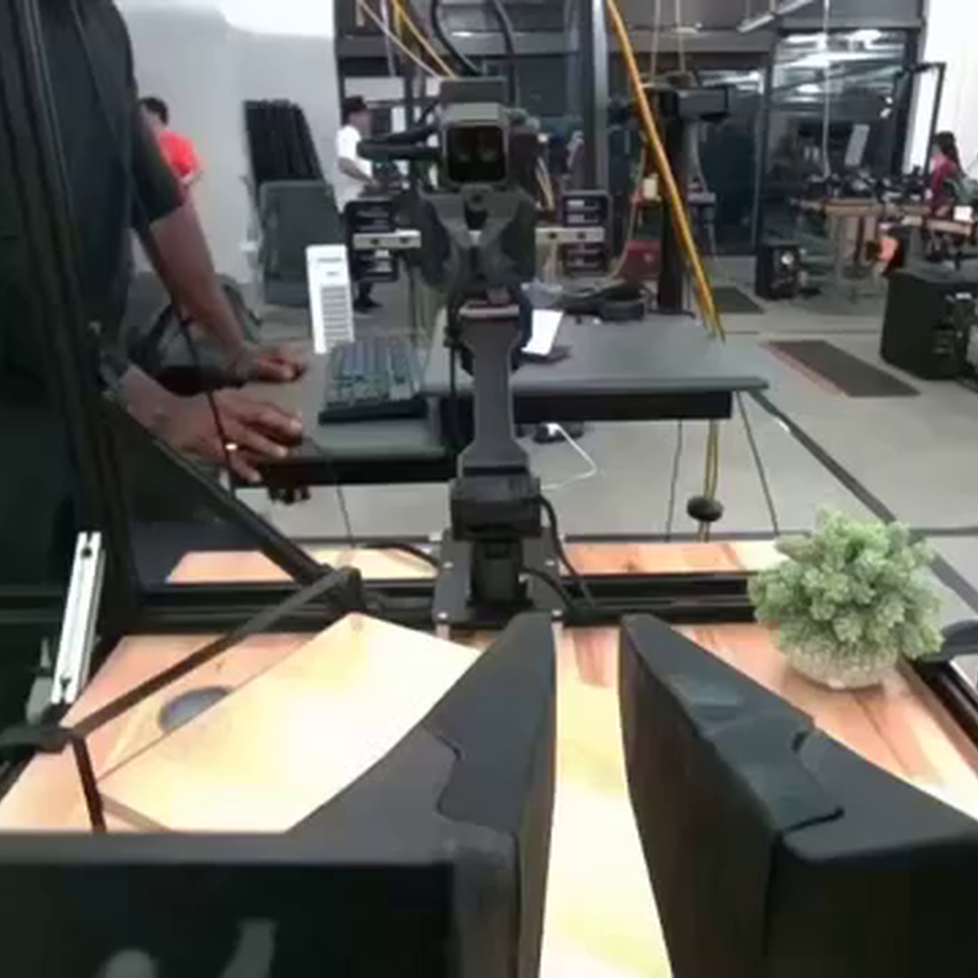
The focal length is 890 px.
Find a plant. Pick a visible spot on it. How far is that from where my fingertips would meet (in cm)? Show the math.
Where the fingertips would meet: pixel (594, 645), depth ≈ 10.9 cm
Plant: pixel (848, 601), depth ≈ 67.2 cm
Forward = object depth - fingertip depth = 67.2 - 10.9 = 56.3 cm
Right of the fingertips ≈ 24.9 cm
Down from the fingertips ≈ 6.3 cm
Distance = √(forward² + right² + down²) = √(56.3² + 24.9² + 6.3²) = 61.9 cm
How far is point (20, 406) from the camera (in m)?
0.82
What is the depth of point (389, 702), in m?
0.48
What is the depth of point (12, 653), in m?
0.84
